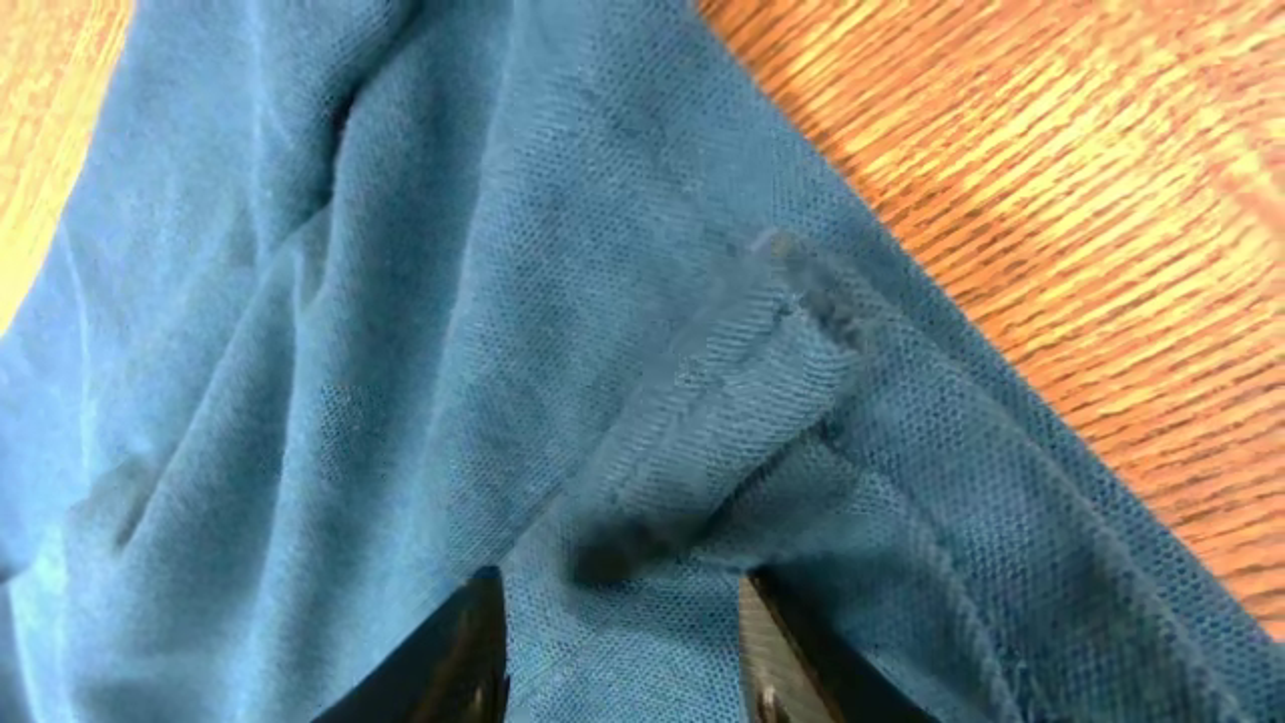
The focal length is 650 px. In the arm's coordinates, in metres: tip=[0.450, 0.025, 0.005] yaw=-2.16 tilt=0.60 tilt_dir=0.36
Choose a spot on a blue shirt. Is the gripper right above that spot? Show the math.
Blue shirt: pixel (502, 342)
Where the gripper would land: (653, 584)
Error right in the image: about -0.028 m
Error up in the image: about 0.037 m
Image right, in the arm's axes = (cos(yaw), sin(yaw)) = (cos(-2.16), sin(-2.16)) = (-0.556, -0.831)
Image up, in the arm's axes = (-sin(yaw), cos(yaw)) = (0.831, -0.556)
Move = error right * image right + error up * image up = -0.028 * (-0.556, -0.831) + 0.037 * (0.831, -0.556) = (0.046, 0.003) m
Target = tip + move = (0.450, 0.025) + (0.046, 0.003) = (0.496, 0.028) m
Length of the move = sqrt(0.046^2 + 0.003^2) = 0.046 m
Lined up (within 0.02 m)? 0.046 >= 0.02, so no
